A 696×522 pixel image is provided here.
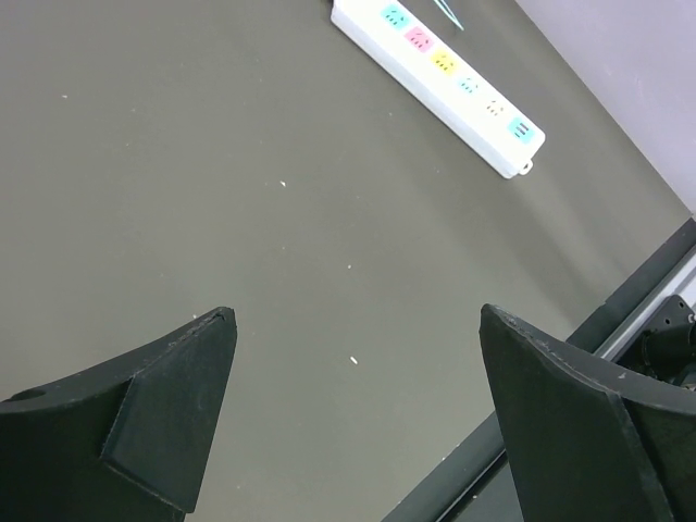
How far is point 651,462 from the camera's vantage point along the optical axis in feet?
0.197

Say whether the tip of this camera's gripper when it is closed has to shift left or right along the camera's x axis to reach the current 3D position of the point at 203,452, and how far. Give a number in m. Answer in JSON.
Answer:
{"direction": "left", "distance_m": 0.044}

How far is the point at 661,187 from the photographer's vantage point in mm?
621

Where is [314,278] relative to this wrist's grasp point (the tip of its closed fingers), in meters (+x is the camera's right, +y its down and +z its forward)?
(-0.038, -0.003, 0.255)

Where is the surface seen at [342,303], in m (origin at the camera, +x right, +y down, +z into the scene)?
(-0.011, 0.040, 0.404)

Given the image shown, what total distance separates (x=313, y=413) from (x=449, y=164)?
321 mm

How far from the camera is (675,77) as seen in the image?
605mm

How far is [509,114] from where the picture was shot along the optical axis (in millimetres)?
520

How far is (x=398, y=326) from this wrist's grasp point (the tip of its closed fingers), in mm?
271

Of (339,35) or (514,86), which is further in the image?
(514,86)

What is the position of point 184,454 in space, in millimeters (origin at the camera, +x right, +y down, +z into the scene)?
(-43, 49, 107)

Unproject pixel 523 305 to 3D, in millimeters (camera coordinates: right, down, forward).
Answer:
(188, 48, 468)

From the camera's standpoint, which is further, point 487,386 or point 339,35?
point 339,35

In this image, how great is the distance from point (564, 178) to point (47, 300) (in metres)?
0.588

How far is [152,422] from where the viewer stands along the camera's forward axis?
92 millimetres

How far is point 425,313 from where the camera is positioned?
1.404 feet

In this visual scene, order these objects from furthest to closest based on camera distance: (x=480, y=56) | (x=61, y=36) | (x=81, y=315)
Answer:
(x=480, y=56)
(x=61, y=36)
(x=81, y=315)

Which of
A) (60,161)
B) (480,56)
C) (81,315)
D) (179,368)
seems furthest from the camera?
(480,56)

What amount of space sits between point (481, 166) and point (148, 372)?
19.55 inches

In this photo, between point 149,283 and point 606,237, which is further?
point 606,237

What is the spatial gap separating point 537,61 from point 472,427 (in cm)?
54.1

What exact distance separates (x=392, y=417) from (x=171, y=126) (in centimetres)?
34.8

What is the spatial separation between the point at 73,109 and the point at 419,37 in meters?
0.393

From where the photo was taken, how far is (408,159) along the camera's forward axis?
49.1 centimetres

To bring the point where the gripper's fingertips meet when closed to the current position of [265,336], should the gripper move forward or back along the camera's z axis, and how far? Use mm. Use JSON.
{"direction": "forward", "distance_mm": 223}

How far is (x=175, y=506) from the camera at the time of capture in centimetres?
10.2

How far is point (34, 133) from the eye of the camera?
37.2 centimetres
